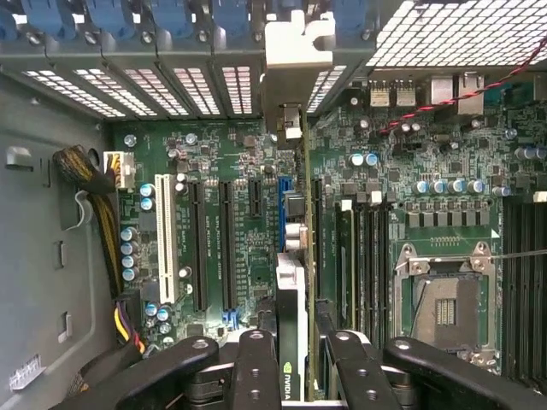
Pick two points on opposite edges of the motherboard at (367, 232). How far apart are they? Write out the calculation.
Real size ≈ 27.6 cm
Edge pixels: (122, 227), (505, 235)
Size in the image = √((505 − 122)² + (235 − 227)²) = 383 px
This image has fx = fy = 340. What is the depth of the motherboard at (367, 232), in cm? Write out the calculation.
Distance from the camera = focal length × real size ÷ size in the image = 340 × 27.6 ÷ 383 = 24.5 cm
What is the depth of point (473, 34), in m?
0.16
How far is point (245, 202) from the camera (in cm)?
23.6
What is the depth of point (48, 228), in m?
0.17
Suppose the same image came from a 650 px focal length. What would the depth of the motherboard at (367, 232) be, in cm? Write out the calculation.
Distance from the camera = focal length × real size ÷ size in the image = 650 × 27.6 ÷ 383 = 46.8 cm
